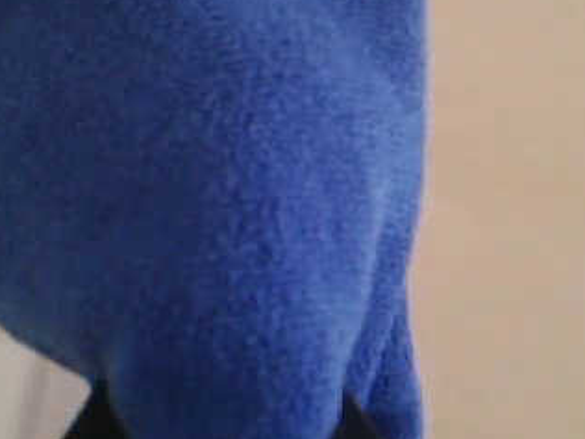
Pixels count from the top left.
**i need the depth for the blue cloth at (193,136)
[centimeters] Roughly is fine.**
9 centimeters

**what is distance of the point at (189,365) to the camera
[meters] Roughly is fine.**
0.09 meters

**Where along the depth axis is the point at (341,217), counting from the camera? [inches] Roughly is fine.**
4 inches

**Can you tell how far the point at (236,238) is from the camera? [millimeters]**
89 millimeters

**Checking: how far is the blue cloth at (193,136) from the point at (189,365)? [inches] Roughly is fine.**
1 inch

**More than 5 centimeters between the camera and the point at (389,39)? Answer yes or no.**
Yes

